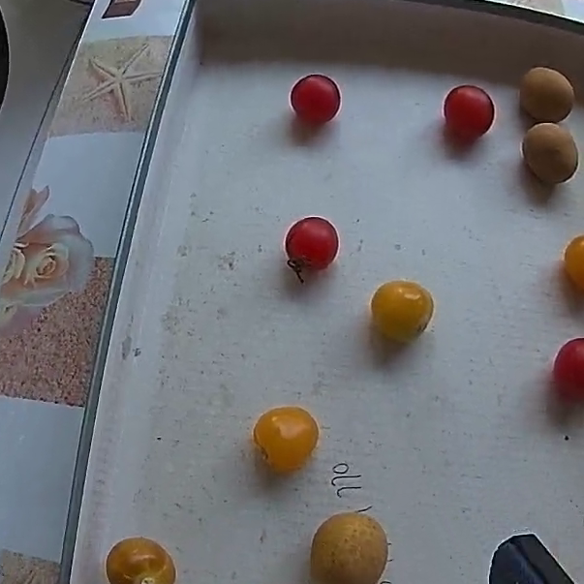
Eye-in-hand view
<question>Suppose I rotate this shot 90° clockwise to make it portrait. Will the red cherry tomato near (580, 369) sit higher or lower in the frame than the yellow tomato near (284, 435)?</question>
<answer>lower</answer>
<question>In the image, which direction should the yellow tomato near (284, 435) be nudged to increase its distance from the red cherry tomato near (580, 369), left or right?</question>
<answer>left</answer>
